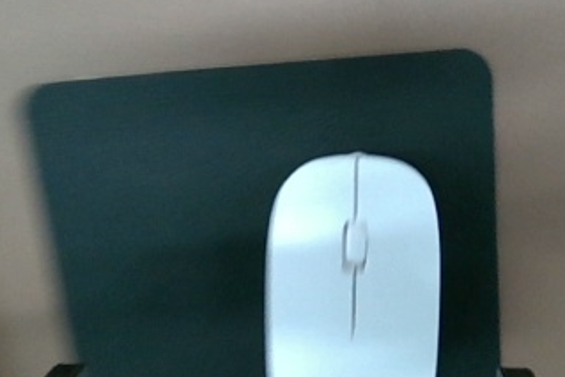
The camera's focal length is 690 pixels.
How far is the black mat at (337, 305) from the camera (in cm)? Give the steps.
True size ~ 16.4 cm
Endpoints: (70, 326), (498, 293)
Size in pixels = sqrt((498 - 70)**2 + (326 - 293)**2) = 429 px
Distance from the camera = focal length * true size / size in pixels = 690 * 16.4 / 429 = 26.4 cm
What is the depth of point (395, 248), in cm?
24.7
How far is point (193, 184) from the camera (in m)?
0.25
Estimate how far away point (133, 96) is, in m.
0.24
